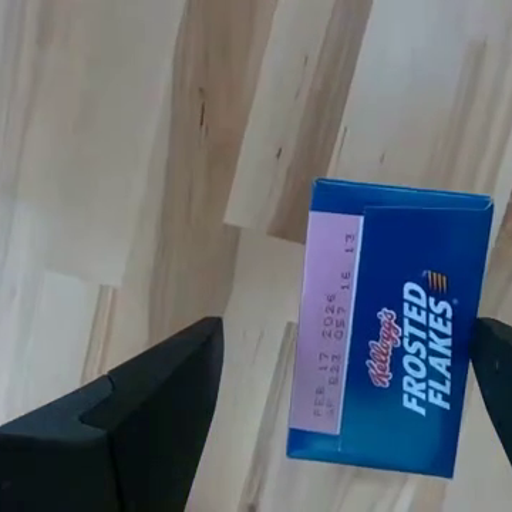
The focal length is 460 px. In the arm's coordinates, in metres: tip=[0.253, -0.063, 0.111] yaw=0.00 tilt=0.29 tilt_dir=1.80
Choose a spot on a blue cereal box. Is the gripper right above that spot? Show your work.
Blue cereal box: pixel (394, 342)
Going straight down, the gripper lands at: (354, 340)
Offset right in the image ≈ 0.009 m
Offset up in the image ≈ 0.000 m
Image right, in the arm's axes = (cos(yaw), sin(yaw)) = (cos(0.00), sin(0.00)) = (1.000, 0.000)
Image up, in the arm's axes = (-sin(yaw), cos(yaw)) = (0.000, 1.000)
Move = offset right × image right + offset up × image up = 0.009 × (1.000, 0.000) + 0.000 × (0.000, 1.000) = (0.009, 0.000) m
Target = tip + move = (0.253, -0.063) + (0.009, 0.000) = (0.262, -0.063) m
Distance to move = √(0.009² + 0.000²) = 0.009 m
Lined up (within 0.02 m)? 0.009 < 0.02, so yes
